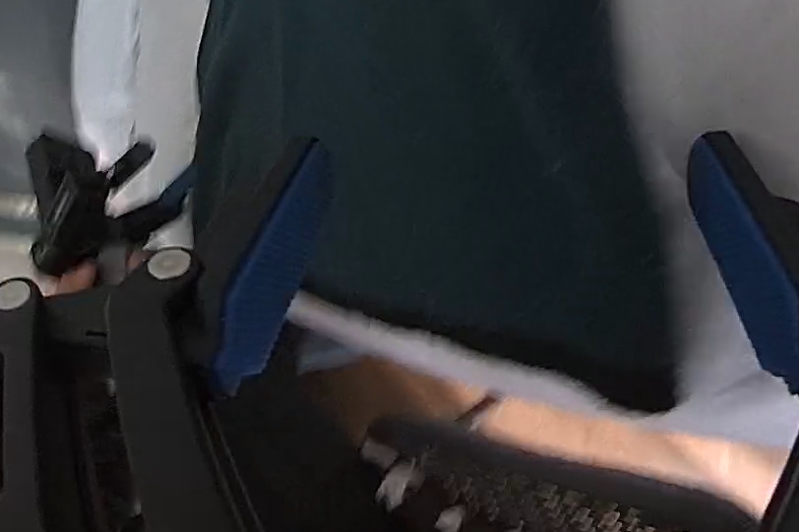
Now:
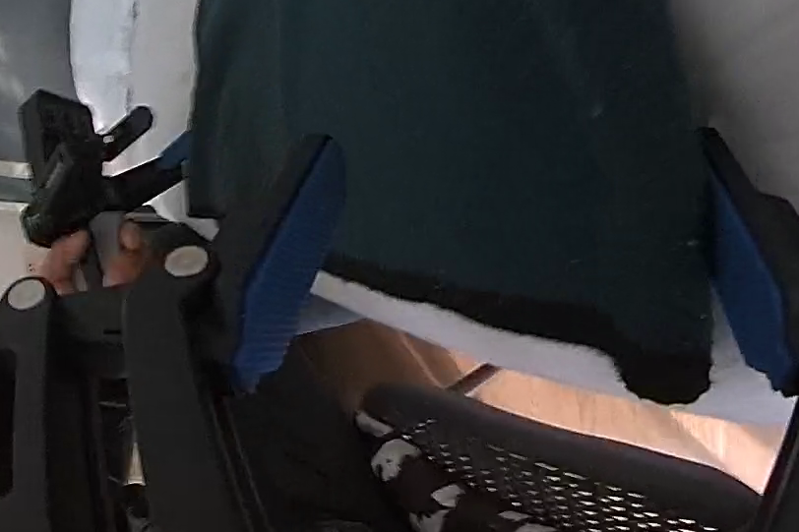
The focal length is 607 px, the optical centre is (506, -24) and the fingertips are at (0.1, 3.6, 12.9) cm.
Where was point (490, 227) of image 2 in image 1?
[470, 261]
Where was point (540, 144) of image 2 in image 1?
[512, 186]
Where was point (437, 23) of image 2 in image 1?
[420, 76]
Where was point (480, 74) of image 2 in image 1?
[459, 123]
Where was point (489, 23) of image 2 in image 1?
[466, 77]
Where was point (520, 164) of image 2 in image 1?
[494, 204]
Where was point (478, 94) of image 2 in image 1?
[457, 141]
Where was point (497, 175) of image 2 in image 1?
[475, 214]
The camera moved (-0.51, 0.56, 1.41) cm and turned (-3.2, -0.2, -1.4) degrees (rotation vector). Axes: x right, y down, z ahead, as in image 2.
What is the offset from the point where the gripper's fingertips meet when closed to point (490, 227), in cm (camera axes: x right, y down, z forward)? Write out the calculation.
In image 1: (470, 261)
Lens distortion: too large to triangulate
Estimated depth ≈ 14.8 cm
Right of the camera ≈ -0.4 cm
Down from the camera ≈ 6.5 cm
Offset = (right, down, depth) − fingertips = (-0.4, 6.5, 14.8) − (0.1, 3.6, 12.9) = (-0.5, 2.9, 1.9) cm
Between the fingers? no
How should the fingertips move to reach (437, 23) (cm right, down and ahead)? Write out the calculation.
In image 1: (420, 76)
Lens distortion: too large to triangulate
Estimated depth ≈ 17.4 cm
Right of the camera = (x − centre x) × depth / focal length = (437 − 506) × 17.4 / 607 = -2.0 cm
Down from the camera = (y − centre y) × depth / focal length = (23 − (-24)) × 17.4 / 607 = 1.3 cm
Offset = (right, down, depth) − fingertips = (-2.0, 1.3, 17.4) − (0.1, 3.6, 12.9) = (-2.1, -2.3, 4.5) cm
Between the fingers? no
